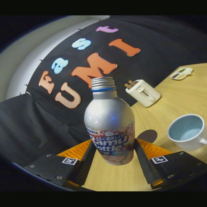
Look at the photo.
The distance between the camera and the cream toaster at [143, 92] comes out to 50.3cm.
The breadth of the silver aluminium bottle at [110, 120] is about 6.3cm.
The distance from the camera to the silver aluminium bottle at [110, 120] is 10.0cm.
